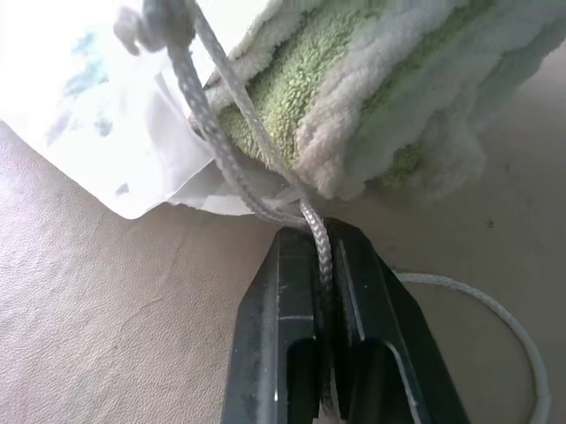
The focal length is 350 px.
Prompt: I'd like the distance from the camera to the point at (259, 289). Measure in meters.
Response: 0.067 meters.

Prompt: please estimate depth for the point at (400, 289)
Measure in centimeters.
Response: 6.8 centimeters.

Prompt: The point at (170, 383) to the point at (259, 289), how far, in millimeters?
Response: 41 millimeters.

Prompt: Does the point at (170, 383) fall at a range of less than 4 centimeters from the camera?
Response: No.

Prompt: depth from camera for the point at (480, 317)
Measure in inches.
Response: 3.7 inches.

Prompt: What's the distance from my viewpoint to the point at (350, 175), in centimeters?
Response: 7.5 centimeters.

